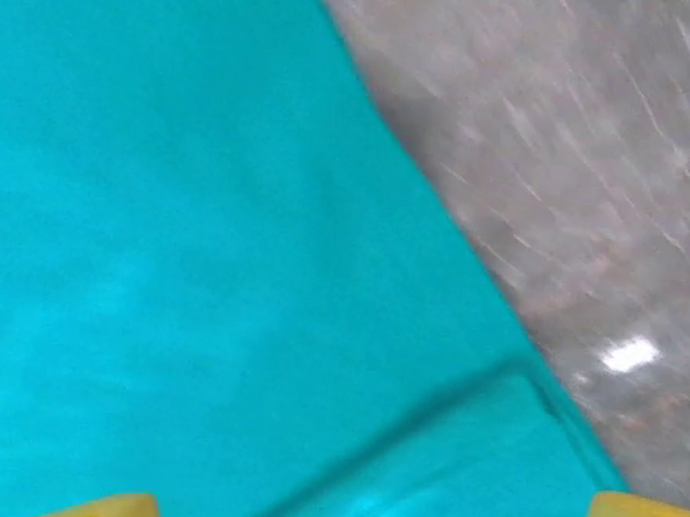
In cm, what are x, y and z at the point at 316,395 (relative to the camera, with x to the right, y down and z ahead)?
(-0.8, 4.1, 18.4)

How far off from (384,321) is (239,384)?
4.8 centimetres

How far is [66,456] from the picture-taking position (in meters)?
0.195

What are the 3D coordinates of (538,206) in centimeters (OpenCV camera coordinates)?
(5.4, -1.4, 16.9)

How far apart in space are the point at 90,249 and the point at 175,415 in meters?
0.056

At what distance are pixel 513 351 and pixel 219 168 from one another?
0.323 ft

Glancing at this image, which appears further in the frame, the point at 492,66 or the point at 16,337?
the point at 16,337

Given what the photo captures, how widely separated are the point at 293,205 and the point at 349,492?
0.090 metres

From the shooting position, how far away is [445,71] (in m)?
0.165

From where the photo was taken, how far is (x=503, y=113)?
165mm

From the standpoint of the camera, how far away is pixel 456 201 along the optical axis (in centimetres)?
17.1

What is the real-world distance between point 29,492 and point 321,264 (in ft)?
0.405

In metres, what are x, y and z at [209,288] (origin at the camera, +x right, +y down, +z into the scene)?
(-0.039, 0.009, 0.181)

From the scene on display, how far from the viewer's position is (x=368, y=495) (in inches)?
7.36

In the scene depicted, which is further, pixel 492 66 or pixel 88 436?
pixel 88 436

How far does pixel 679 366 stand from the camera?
0.174m

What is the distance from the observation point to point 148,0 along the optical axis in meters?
0.167

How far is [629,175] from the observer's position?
165 millimetres

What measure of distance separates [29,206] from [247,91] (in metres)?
0.072

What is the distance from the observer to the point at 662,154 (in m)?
0.163

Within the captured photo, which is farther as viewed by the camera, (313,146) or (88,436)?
(88,436)
